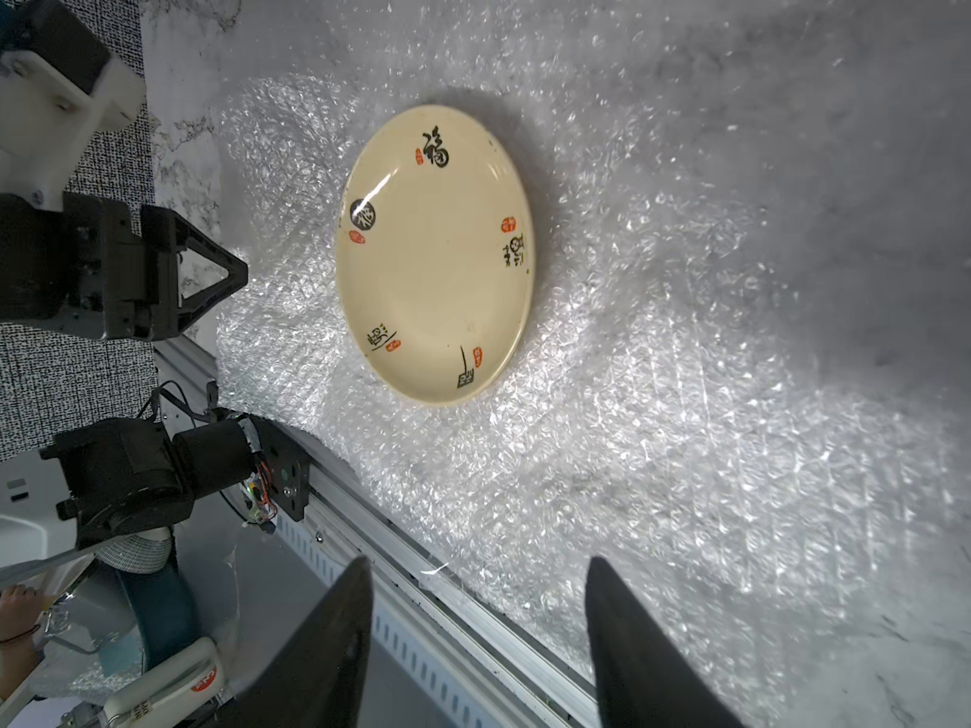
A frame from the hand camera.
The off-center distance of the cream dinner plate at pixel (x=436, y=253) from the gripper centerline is 0.03 m to the left.
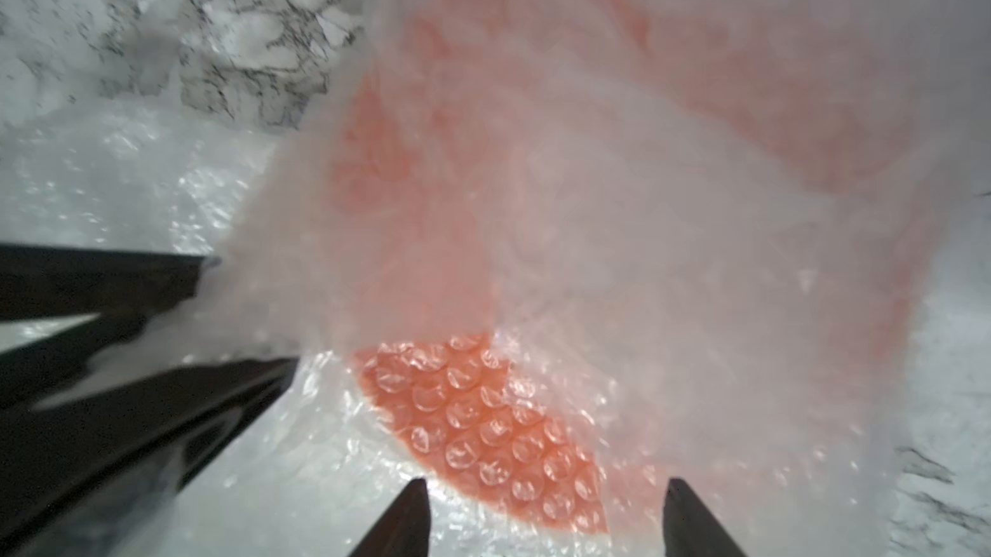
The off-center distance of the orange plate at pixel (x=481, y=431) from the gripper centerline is 0.03 m to the left.
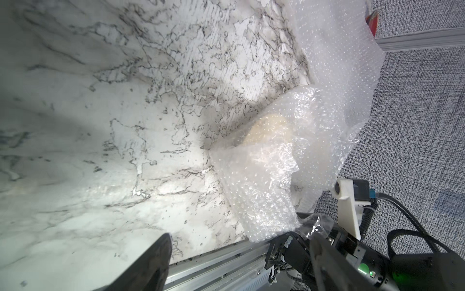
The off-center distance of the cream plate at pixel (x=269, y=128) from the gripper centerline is 0.04 m to the right.
